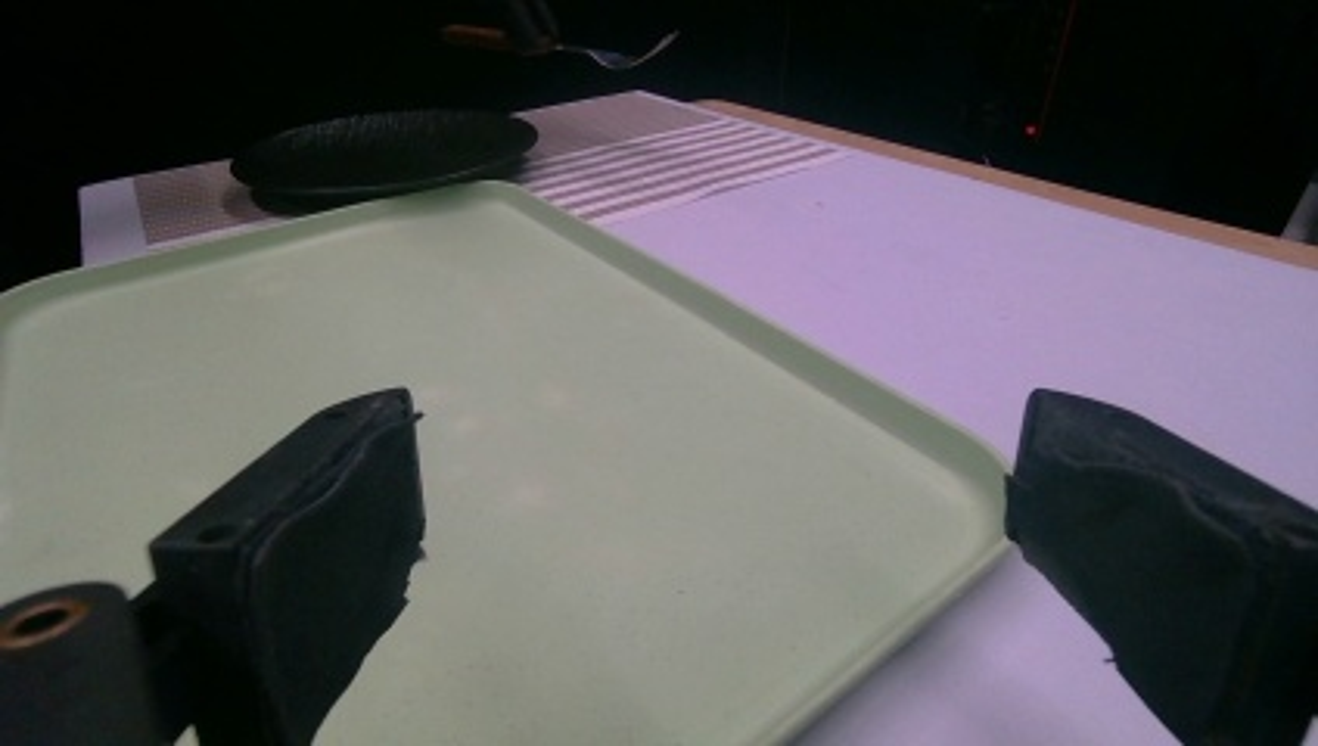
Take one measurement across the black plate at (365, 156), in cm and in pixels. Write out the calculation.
Physical size ~ 20.3 cm
Edges: (239, 179), (529, 127)
Size in pixels = sqrt((529 - 239)**2 + (179 - 127)**2) = 295 px
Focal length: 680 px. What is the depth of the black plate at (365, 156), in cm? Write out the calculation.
Distance from the camera = focal length * physical size / size in pixels = 680 * 20.3 / 295 = 46.8 cm
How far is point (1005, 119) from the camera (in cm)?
173.9
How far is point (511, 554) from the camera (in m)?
0.189
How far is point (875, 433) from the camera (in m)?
0.230
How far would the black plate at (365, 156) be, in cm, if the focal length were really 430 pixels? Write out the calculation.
Distance from the camera = focal length * physical size / size in pixels = 430 * 20.3 / 295 = 29.6 cm
